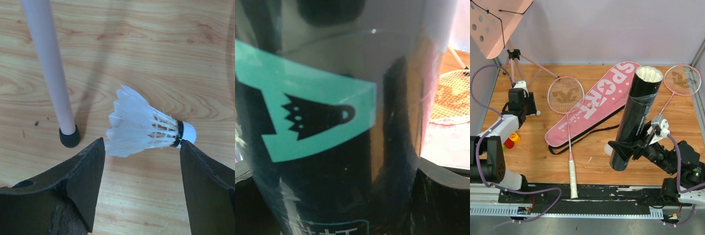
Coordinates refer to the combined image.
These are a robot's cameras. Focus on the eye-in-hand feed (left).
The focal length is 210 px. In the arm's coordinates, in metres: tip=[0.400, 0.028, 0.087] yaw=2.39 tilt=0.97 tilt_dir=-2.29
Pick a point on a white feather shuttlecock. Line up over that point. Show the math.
White feather shuttlecock: pixel (143, 125)
Where the gripper would land: (144, 142)
Offset right in the image: about 0.000 m
Offset up in the image: about 0.016 m
Image right, in the arm's axes = (cos(yaw), sin(yaw)) = (cos(2.39), sin(2.39)) = (-0.731, 0.683)
Image up, in the arm's axes = (-sin(yaw), cos(yaw)) = (-0.683, -0.731)
Move = offset right * image right + offset up * image up = 0.000 * (-0.731, 0.683) + 0.016 * (-0.683, -0.731) = (-0.011, -0.012) m
Target = tip + move = (0.400, 0.028) + (-0.011, -0.012) = (0.389, 0.016) m
Length of the move = sqrt((-0.011)^2 + (-0.012)^2) = 0.016 m
Lined up to begin with (within 0.02 m)? 0.016 < 0.02, so yes
